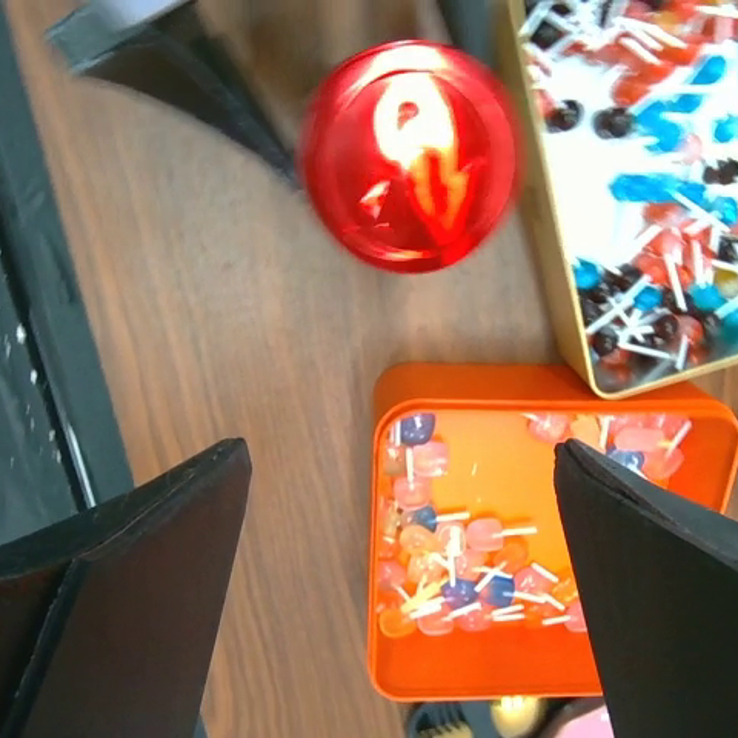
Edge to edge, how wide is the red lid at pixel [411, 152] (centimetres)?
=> about 5.9 cm
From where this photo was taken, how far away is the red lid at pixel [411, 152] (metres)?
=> about 0.165 m
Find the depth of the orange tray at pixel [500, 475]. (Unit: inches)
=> about 14.1 in
